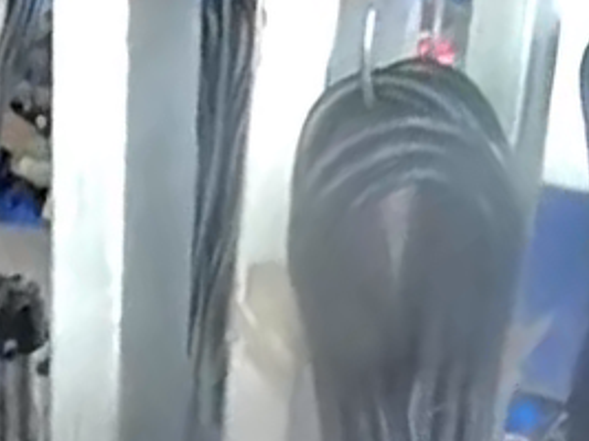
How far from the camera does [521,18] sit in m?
0.730

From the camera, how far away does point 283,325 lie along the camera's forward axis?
569mm

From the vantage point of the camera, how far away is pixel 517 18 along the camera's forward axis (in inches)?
28.75

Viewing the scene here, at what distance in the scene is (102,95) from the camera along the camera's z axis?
22.44 inches

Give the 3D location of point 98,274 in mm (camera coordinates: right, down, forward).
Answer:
(-83, 23, 589)

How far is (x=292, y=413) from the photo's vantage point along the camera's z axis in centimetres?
56.8

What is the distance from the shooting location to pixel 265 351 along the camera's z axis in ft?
1.880

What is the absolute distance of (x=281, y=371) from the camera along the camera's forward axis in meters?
0.571

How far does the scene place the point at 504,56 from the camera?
2.433 feet

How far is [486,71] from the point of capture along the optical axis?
0.746 m

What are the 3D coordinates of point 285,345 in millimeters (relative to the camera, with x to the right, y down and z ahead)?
(-4, 51, 568)
